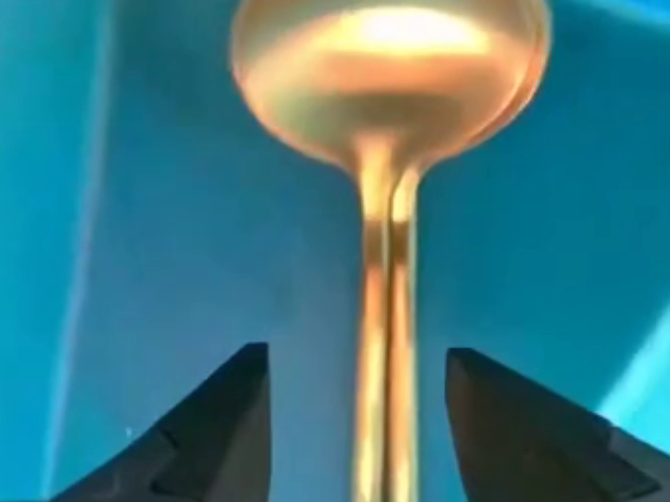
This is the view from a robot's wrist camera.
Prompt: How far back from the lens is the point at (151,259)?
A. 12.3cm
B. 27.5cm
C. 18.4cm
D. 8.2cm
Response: A

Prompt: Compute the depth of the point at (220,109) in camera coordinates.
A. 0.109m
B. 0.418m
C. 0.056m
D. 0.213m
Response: A

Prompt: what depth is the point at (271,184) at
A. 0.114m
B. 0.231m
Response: A

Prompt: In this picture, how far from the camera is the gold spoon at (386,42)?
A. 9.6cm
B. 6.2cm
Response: A

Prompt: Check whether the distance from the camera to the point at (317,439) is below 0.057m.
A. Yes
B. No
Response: B

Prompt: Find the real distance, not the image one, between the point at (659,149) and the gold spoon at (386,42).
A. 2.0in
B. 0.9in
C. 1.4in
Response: A

